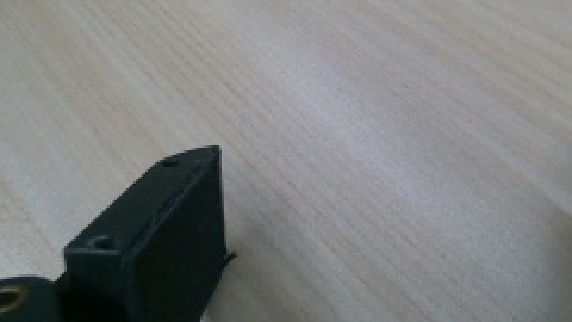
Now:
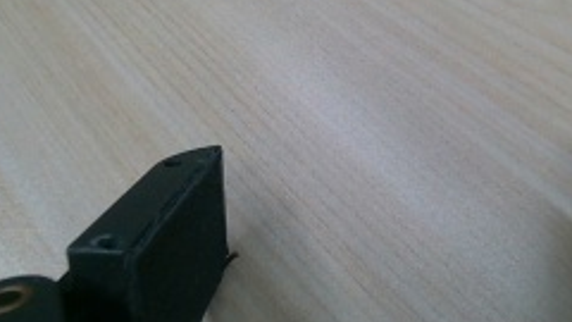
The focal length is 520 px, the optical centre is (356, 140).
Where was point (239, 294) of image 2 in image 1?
[238, 286]
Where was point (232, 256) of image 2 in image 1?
[230, 256]
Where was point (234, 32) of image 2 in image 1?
[232, 27]
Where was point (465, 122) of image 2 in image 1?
[462, 115]
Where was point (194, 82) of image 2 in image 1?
[192, 77]
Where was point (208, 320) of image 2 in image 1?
[206, 316]
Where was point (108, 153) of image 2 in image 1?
[107, 148]
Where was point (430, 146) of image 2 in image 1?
[427, 139]
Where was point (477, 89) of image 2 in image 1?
[474, 82]
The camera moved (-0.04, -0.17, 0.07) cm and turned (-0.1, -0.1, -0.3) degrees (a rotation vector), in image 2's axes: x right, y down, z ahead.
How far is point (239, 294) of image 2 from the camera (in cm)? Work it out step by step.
In image 1: (238, 286)
Lens distortion: small
With the camera's turn undone = (238, 286) rotated by (0.1, 0.1, 0.3) degrees = (238, 284)
Shift in y = 284 - 294 = -10 px
Pixels from centre = 284 - 140 = 144 px
Depth = (focal length * move down - pixels from centre * move ahead) / shift = (520 * (-0.17) - 144 * 0.07) / (-10) = (-88.4 - 10.08) / (-10) = -98.48 / (-10) = 9.8 cm
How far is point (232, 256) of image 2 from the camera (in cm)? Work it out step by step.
In image 1: (230, 256)
Lens distortion: small
With the camera's turn undone = (230, 256) rotated by (0.1, 0.1, 0.3) degrees = (230, 254)
Shift in x = 230 - 232 = -2 px, too small to triangulate
Depth by eye ≈ 10.4 cm
